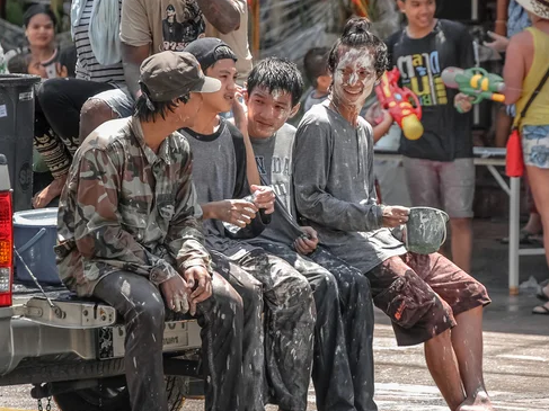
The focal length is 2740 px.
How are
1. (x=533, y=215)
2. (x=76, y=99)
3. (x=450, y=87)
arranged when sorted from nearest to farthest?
(x=76, y=99) < (x=450, y=87) < (x=533, y=215)

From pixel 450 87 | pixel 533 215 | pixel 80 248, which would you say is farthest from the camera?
pixel 533 215

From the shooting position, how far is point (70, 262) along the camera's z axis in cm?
1059

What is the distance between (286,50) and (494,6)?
1.84 m

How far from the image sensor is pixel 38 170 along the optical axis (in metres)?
14.9

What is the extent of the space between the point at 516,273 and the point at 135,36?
7.35 meters

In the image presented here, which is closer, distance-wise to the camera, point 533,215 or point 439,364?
point 439,364

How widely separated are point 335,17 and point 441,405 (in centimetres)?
970

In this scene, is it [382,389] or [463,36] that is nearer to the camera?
[382,389]

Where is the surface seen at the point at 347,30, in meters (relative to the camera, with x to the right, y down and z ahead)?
(0.35, -0.82, 12.89)

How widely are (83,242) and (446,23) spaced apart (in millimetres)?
9000

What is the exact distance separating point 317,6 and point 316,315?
1189 centimetres

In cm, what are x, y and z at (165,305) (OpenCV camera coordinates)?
(-41, 38, 1036)

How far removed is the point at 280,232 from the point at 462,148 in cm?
695

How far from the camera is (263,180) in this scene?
12190 millimetres

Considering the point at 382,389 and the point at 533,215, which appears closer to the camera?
the point at 382,389

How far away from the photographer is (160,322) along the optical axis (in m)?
10.1

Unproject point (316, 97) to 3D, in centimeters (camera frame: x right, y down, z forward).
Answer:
(31, -80, 2010)

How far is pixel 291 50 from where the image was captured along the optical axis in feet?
77.0

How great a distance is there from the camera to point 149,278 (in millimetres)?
10415

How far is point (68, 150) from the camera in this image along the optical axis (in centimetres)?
1386

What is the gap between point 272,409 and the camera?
1395 centimetres

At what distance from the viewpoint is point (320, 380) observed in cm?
1166
